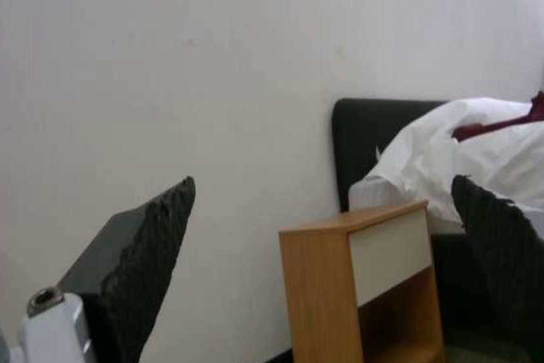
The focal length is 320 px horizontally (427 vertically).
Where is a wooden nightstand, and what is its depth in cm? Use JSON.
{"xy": [358, 267], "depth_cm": 79.2}
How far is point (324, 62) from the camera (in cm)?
147.0
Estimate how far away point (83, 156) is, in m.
0.901
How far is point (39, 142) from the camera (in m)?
0.845
